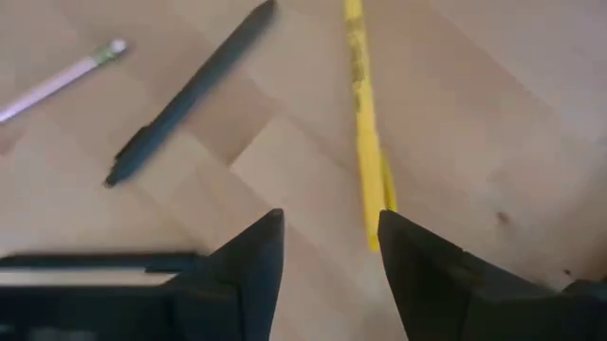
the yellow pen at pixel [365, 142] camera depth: 0.158 metres
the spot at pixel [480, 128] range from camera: 0.157 metres
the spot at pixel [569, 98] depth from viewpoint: 0.151 metres
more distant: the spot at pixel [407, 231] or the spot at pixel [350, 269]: the spot at pixel [350, 269]
